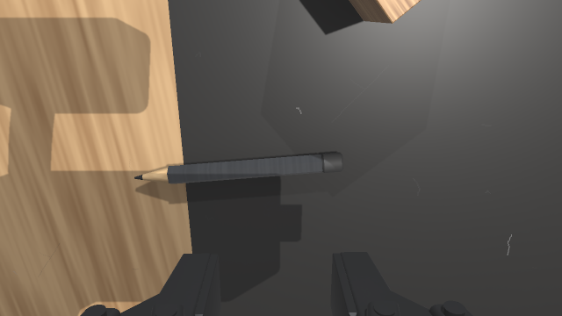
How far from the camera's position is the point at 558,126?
203 millimetres

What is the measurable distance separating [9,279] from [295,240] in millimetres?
164

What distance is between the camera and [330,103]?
0.653 feet

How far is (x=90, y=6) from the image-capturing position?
0.185 m

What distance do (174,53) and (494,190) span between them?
0.575ft

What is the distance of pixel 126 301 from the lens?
23.8 centimetres

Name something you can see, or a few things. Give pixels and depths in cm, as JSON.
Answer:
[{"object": "pencil", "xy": [248, 168], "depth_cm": 20.1}]

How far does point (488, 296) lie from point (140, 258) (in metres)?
0.199

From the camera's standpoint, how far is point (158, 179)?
0.668 ft

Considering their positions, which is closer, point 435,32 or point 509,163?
point 435,32

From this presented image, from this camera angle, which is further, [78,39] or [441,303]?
[441,303]

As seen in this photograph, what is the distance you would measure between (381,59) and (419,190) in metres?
0.072

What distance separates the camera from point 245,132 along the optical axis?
20.4cm

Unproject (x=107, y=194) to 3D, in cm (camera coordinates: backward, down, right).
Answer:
(-21.5, 1.9, -9.1)

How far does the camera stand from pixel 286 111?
20.0 centimetres

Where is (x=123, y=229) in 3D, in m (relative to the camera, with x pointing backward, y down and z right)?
(-0.222, 0.039, -0.085)

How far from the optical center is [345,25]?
0.614 feet

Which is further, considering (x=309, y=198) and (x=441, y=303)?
(x=441, y=303)
